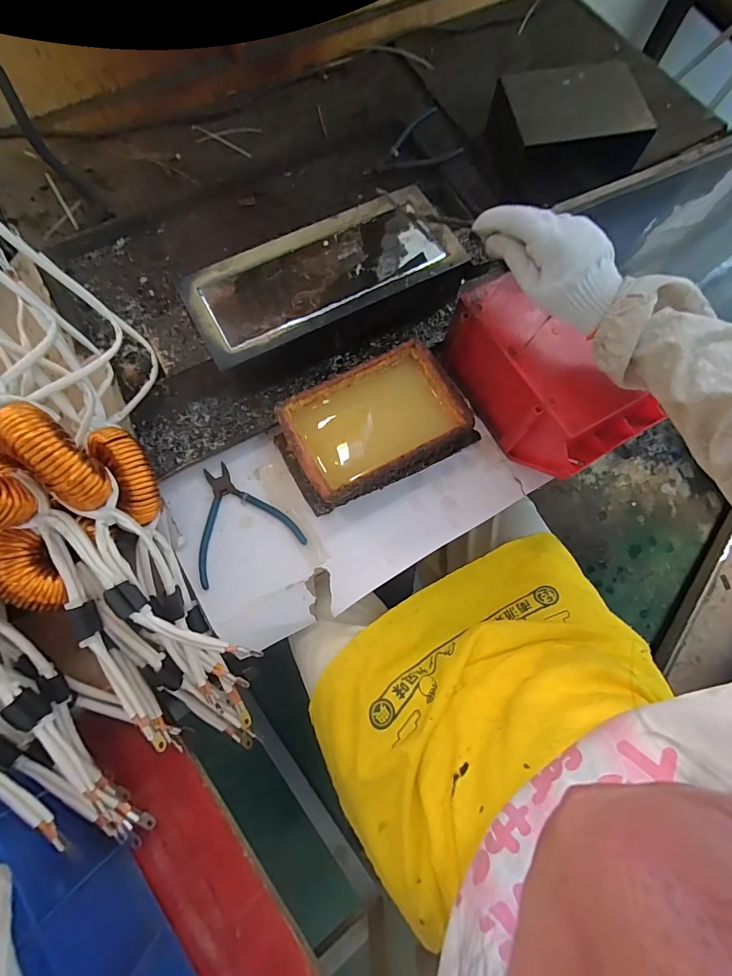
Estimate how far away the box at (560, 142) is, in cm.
67.5
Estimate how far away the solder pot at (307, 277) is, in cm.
55.6
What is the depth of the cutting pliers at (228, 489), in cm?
51.1
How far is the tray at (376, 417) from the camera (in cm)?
51.5
